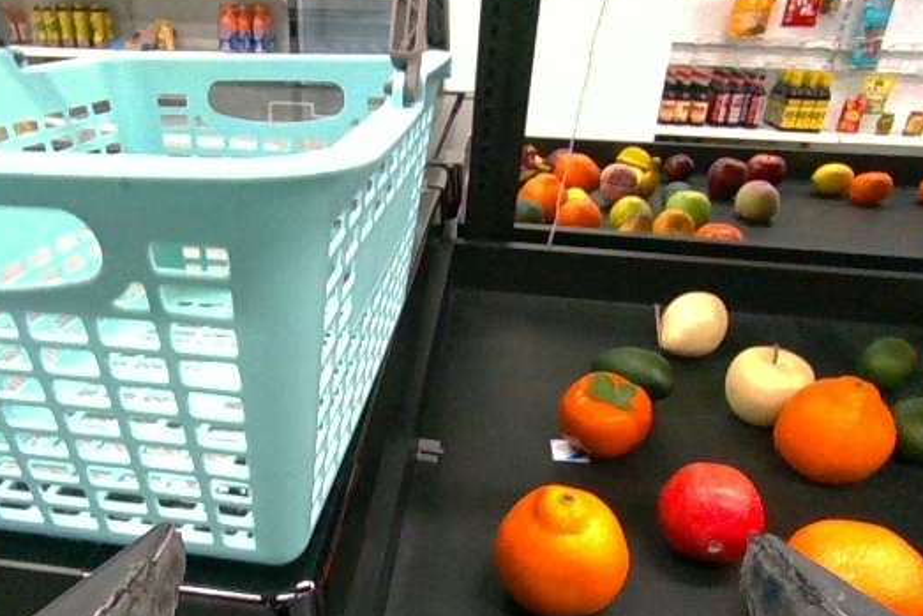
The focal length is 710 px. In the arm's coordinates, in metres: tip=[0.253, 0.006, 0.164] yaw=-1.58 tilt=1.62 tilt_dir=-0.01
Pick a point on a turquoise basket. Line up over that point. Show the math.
Turquoise basket: at (136, 292)
Spot straight below the gripper: below the image
Error right in the image ≈ -0.094 m
Error up in the image ≈ 0.140 m
Image right, in the arm's axes = (cos(yaw), sin(yaw)) = (cos(-1.58), sin(-1.58)) = (-0.009, -1.000)
Image up, in the arm's axes = (-sin(yaw), cos(yaw)) = (1.000, -0.009)
Move = error right * image right + error up * image up = -0.094 * (-0.009, -1.000) + 0.140 * (1.000, -0.009) = (0.141, 0.093) m
New position = tip + move = (0.253, 0.006) + (0.141, 0.093) = (0.394, 0.099) m
Distance to move = sqrt(0.141^2 + 0.093^2) = 0.169 m
Lined up to begin with (within 0.02 m)? 0.169 >= 0.02, so no
